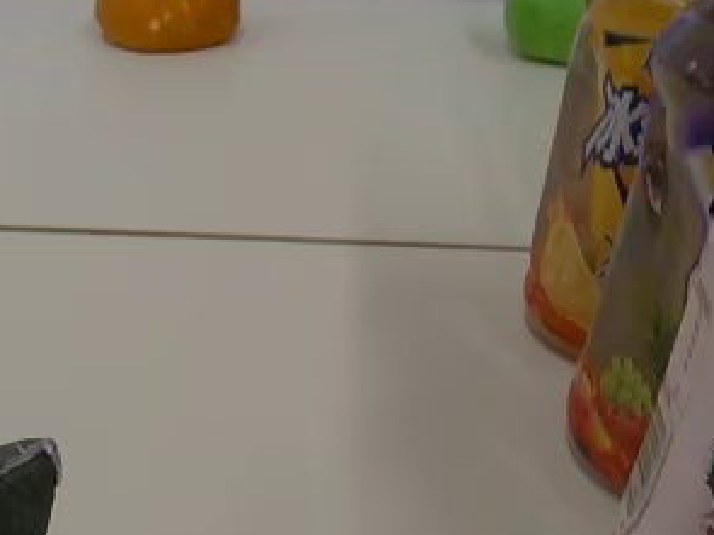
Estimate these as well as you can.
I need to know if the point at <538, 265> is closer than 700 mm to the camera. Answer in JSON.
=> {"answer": true}
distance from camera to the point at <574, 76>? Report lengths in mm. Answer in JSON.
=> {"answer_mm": 279}
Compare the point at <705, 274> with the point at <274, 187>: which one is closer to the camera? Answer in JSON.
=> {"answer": "point at <705, 274>"}
